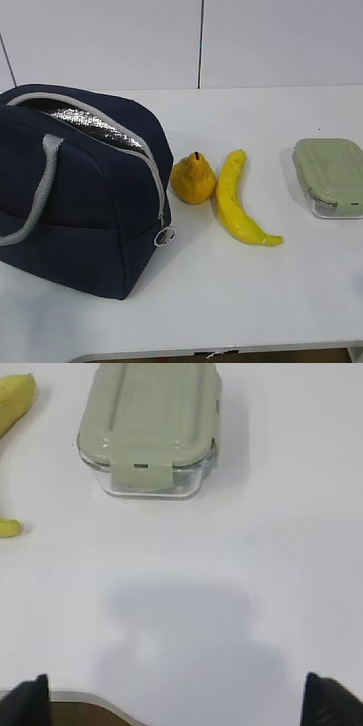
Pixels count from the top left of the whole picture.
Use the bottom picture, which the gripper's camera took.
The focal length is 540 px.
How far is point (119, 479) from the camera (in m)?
0.408
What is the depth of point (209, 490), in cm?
44.7
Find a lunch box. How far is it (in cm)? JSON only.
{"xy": [150, 422], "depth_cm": 40.7}
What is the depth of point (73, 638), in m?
0.371
